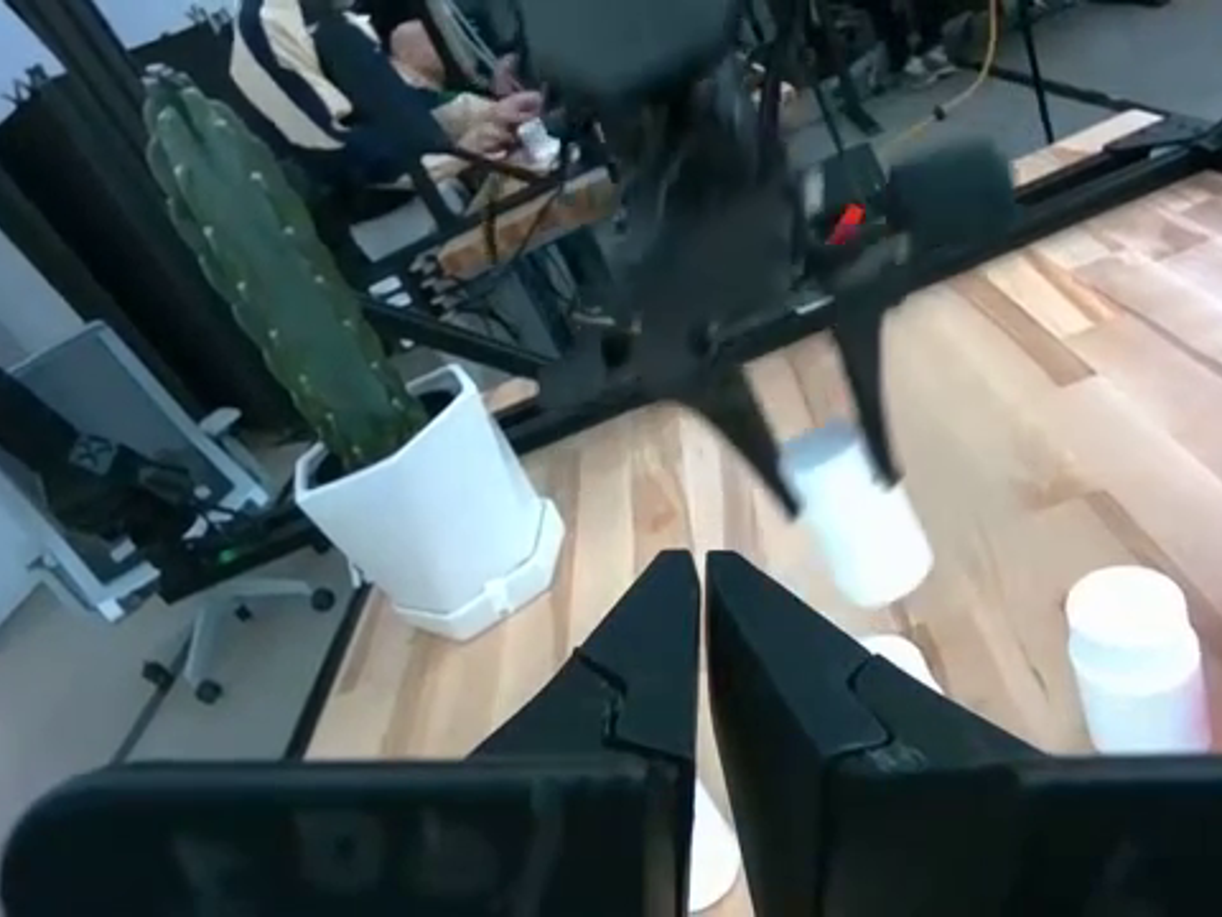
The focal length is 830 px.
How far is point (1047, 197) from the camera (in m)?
0.68
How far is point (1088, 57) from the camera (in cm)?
362.2
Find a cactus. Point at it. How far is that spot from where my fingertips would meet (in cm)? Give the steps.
Where the fingertips would meet: at (718, 594), depth ≈ 10.9 cm
Cactus: at (238, 207), depth ≈ 43.8 cm
Ahead = object depth - fingertip depth = 43.8 - 10.9 = 32.9 cm
Right of the fingertips ≈ -22.2 cm
Down from the fingertips ≈ -14.9 cm
Total distance = √(ahead² + right² + down²) = √(32.9² + (-22.2)² + (-14.9)²) = 42.4 cm
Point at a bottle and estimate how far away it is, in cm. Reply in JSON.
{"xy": [1136, 648], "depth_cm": 26.5}
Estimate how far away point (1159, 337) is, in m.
0.49
